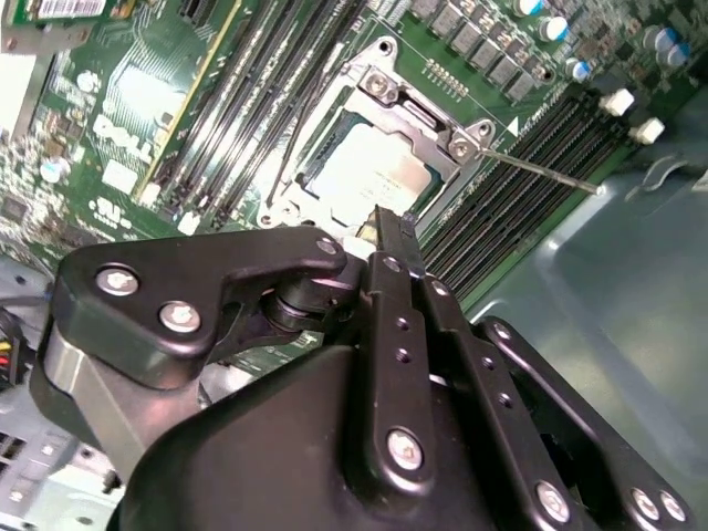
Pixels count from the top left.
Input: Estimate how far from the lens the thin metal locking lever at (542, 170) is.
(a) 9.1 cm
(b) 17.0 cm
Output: b
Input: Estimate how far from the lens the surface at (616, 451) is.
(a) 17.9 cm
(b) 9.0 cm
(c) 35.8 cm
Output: b
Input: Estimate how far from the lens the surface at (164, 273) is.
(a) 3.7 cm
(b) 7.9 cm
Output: b
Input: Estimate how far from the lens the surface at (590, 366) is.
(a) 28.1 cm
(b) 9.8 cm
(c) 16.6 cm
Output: c
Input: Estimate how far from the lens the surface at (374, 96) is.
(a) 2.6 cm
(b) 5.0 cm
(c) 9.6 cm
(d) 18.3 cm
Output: d
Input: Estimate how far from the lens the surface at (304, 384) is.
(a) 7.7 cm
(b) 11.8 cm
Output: a
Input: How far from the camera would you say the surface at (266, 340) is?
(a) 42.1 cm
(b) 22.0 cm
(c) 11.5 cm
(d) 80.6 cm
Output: c
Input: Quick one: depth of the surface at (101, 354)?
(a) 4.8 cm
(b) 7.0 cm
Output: b
